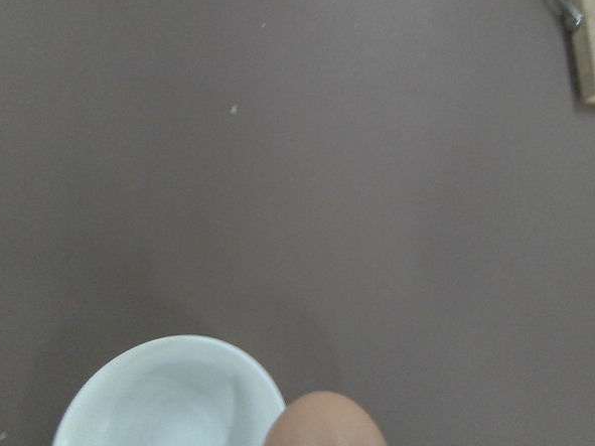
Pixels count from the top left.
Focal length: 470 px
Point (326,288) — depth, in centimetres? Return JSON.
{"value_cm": 31}
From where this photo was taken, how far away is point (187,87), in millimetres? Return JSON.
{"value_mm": 314}
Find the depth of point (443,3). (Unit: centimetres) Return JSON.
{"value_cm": 36}
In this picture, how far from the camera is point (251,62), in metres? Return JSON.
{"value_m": 0.32}
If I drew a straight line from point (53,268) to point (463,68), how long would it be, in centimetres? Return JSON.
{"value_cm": 32}
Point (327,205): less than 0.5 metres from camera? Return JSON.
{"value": true}
